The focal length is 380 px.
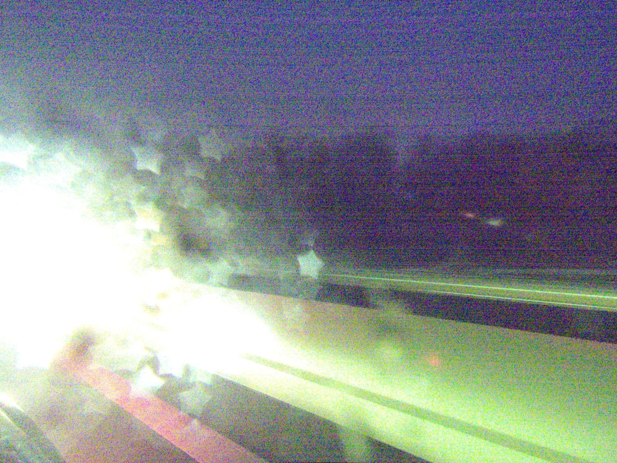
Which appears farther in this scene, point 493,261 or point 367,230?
point 367,230

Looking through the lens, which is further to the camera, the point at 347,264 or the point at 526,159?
the point at 347,264

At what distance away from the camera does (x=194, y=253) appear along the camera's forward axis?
198 ft

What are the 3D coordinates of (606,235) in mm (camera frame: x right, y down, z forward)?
(24416, 289, 30419)

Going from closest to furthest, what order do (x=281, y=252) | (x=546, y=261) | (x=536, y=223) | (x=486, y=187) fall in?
(x=546, y=261)
(x=536, y=223)
(x=486, y=187)
(x=281, y=252)

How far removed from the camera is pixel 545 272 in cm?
2502

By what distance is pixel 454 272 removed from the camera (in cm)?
2942

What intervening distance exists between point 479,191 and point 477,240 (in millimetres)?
7542

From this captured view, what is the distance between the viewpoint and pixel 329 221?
46760mm

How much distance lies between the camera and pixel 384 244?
133 ft

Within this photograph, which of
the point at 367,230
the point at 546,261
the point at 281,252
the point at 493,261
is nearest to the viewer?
the point at 546,261

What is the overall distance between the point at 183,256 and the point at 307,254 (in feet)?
77.2

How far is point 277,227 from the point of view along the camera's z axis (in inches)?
2082

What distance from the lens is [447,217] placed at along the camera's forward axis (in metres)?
37.4

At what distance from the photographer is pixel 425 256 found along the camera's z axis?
118 ft

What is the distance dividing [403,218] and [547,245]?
13153 mm

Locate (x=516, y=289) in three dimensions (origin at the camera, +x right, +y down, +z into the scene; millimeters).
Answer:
(8894, 2427, 16035)

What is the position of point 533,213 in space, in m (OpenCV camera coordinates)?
(20.66, -1.63, 34.32)

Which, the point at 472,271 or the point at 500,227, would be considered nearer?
the point at 472,271

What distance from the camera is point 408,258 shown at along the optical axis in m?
36.7

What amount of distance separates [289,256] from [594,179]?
105ft

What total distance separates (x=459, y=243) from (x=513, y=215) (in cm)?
610

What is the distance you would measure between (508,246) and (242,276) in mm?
31505
